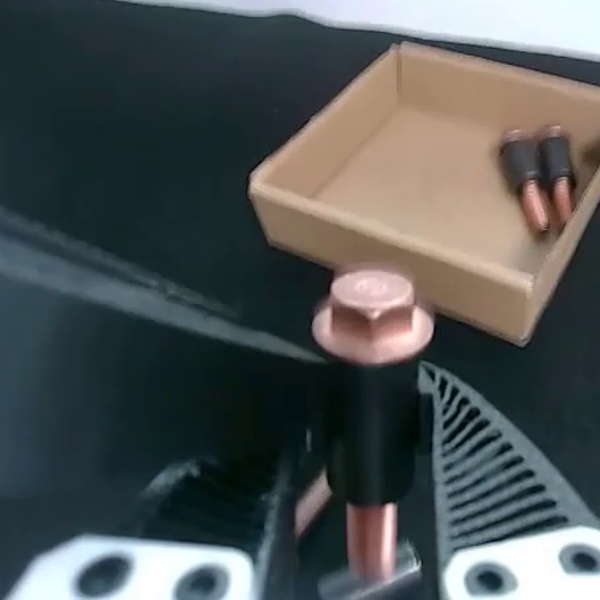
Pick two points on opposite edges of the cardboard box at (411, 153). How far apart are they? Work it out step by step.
Real span ≈ 16.4 cm
Edges: (316, 115), (586, 224)
Span in the image = √((586 − 316)² + (224 − 115)²) = 291 px
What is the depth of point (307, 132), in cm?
34.0
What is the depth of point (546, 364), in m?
0.279
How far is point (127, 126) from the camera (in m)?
0.446
